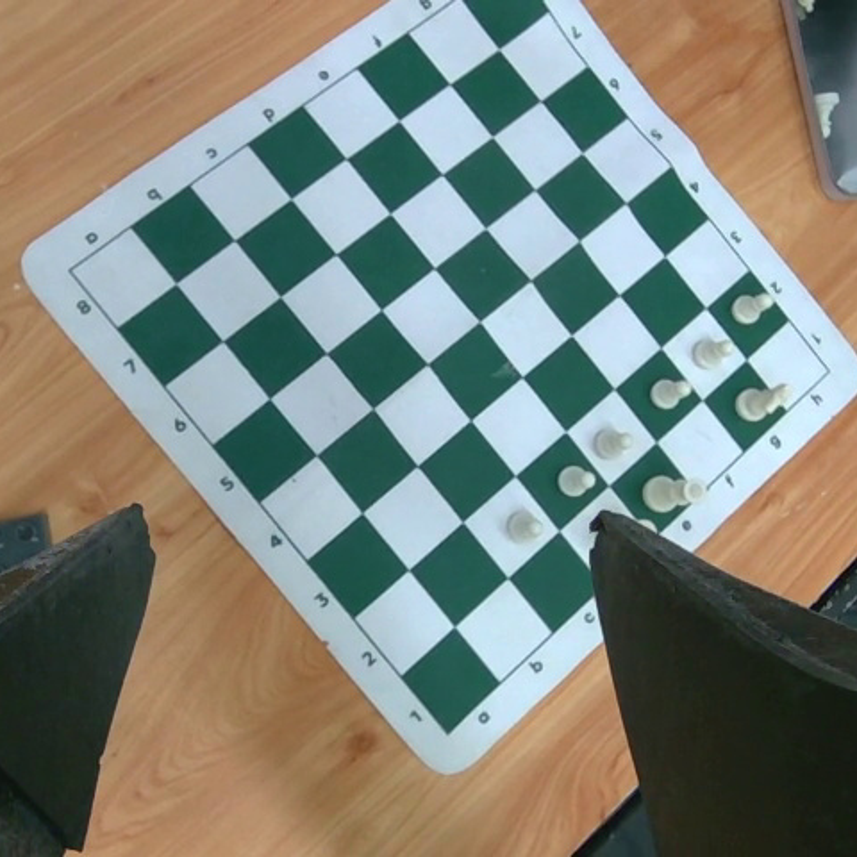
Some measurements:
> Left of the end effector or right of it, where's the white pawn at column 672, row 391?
Right.
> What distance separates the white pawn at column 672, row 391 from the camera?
16.3 inches.
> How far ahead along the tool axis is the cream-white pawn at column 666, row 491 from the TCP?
6.1 inches.
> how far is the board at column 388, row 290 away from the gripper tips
10.7 inches.
